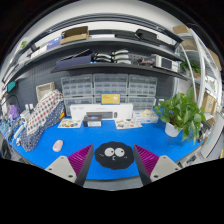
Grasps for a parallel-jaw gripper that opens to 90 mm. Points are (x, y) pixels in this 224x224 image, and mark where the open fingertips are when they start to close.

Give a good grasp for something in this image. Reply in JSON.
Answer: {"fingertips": [[52, 149], [61, 151]]}

